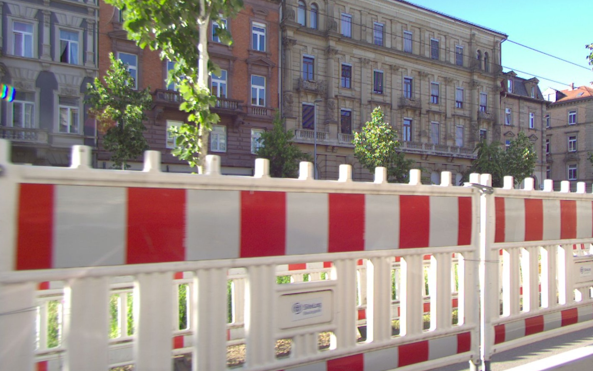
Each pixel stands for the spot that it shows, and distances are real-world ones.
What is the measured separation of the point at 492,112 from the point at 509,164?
76.1ft

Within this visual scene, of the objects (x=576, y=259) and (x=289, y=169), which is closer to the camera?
(x=576, y=259)

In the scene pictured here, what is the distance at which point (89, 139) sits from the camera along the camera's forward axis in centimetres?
2589

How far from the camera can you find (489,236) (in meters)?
2.17

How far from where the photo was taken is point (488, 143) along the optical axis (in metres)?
35.4

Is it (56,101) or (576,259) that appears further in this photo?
(56,101)

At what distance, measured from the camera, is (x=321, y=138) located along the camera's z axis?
32325 mm

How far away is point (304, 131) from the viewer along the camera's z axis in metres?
31.8

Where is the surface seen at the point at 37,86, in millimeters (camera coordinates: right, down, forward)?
(-14747, -5433, 24802)

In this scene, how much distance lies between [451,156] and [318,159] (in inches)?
570

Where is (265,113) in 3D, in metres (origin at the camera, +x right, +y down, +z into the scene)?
(-2.23, -5.14, 31.01)

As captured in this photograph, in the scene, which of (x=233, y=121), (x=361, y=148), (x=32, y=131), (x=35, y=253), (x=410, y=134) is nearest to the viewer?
(x=35, y=253)

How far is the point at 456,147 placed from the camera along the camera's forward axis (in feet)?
128

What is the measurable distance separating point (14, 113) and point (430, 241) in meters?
34.4

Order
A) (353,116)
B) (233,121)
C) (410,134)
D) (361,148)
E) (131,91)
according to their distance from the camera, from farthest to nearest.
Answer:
(410,134) > (353,116) > (233,121) > (361,148) > (131,91)

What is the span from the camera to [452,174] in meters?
39.7

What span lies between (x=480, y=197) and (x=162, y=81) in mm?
34179

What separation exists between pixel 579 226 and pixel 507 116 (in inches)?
1849

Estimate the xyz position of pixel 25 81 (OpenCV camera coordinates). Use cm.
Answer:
(-1527, -565, 2461)

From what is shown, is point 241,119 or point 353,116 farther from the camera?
point 353,116

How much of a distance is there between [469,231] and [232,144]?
2822cm

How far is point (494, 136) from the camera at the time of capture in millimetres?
42223

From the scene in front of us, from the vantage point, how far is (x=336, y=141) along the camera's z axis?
1294 inches
